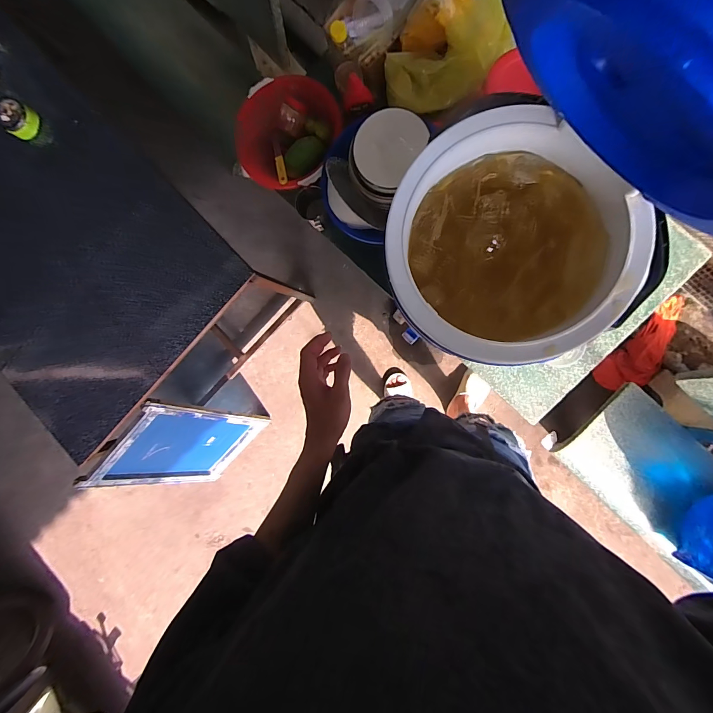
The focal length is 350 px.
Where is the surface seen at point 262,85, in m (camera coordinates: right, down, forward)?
(-0.226, -0.653, 0.855)

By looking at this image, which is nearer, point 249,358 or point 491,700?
point 491,700

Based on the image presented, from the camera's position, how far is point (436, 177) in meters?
0.461

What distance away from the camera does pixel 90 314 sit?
4.233ft

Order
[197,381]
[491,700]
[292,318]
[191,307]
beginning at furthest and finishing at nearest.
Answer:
[197,381], [292,318], [191,307], [491,700]

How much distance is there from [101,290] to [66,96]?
2.125 ft

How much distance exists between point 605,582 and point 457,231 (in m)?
0.428

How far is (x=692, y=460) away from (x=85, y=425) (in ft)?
5.904

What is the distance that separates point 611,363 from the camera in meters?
1.360

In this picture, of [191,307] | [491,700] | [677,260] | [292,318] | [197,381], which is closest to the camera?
[491,700]

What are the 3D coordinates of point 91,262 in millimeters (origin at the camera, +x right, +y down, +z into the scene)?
(-882, -311, 1176)

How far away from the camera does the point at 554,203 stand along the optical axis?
483 mm

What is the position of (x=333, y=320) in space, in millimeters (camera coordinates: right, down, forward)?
(-99, -160, 1552)

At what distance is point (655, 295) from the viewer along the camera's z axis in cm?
82.1

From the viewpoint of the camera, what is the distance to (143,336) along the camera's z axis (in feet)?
3.511

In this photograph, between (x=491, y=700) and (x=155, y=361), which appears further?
(x=155, y=361)

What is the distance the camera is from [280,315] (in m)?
1.564

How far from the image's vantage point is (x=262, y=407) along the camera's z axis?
162.9 centimetres

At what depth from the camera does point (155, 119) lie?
145.5cm

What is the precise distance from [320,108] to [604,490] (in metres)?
1.316

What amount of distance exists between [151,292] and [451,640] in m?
1.169

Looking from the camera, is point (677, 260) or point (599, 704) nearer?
point (599, 704)

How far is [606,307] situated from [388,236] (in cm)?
28.2
